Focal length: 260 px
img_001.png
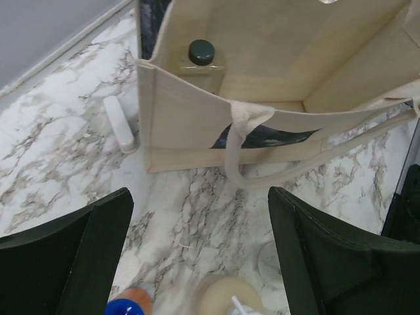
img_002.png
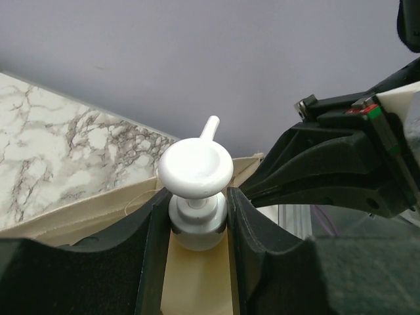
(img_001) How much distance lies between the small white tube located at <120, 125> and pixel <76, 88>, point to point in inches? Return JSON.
{"answer_in": 5.5}
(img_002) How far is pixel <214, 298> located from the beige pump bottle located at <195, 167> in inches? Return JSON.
{"answer_in": 3.5}
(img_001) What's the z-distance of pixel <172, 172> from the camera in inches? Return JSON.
{"answer_in": 18.3}
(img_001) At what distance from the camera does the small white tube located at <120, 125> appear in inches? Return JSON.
{"answer_in": 17.3}
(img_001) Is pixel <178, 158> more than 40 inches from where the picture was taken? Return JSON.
{"answer": false}
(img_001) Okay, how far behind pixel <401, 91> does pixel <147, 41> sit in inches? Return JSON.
{"answer_in": 2.1}
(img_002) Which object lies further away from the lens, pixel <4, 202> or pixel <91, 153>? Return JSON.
{"answer": "pixel <91, 153>"}
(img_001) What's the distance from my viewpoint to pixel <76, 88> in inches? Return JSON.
{"answer_in": 19.4}
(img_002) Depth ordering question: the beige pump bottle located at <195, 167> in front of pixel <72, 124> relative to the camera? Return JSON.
{"answer": true}
